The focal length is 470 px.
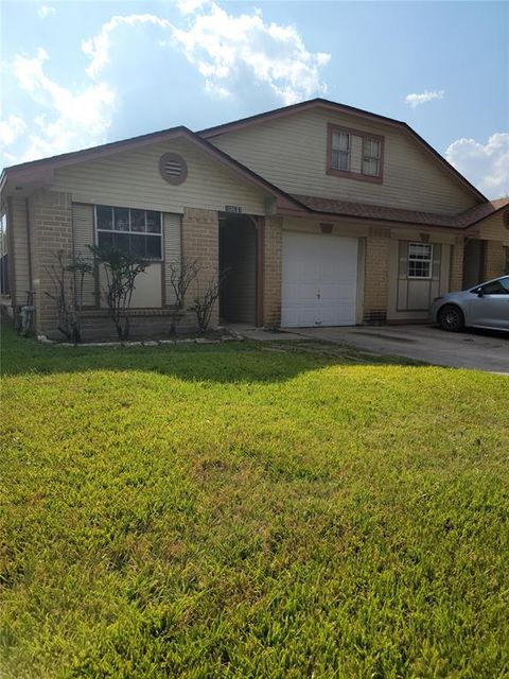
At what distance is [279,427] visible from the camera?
407cm

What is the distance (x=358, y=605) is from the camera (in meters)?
2.02

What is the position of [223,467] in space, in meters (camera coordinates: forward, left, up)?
(3.27, 0.22, -0.89)

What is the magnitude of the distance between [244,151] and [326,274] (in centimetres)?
398

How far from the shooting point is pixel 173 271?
10445 mm

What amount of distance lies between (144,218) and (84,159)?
166 cm

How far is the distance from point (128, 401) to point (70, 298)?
5498mm

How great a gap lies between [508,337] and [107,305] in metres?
9.34

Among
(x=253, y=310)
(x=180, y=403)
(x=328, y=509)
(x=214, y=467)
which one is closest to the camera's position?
(x=328, y=509)

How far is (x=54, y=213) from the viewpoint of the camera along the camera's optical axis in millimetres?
9070

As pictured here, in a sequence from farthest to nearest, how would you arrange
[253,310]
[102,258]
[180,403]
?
[253,310] > [102,258] > [180,403]

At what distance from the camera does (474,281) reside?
1705 centimetres

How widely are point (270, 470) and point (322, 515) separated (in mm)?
636

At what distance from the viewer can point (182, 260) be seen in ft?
34.6

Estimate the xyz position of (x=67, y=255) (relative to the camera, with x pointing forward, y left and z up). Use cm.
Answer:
(924, 367, 165)

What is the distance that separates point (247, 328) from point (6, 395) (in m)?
7.63

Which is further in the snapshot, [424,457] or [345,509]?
[424,457]

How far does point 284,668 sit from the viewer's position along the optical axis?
1727mm

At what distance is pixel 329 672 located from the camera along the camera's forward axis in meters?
1.71

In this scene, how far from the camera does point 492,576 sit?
2223mm

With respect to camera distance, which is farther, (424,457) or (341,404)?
(341,404)

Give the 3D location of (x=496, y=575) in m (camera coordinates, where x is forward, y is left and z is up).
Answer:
(2.23, -1.15, -1.12)
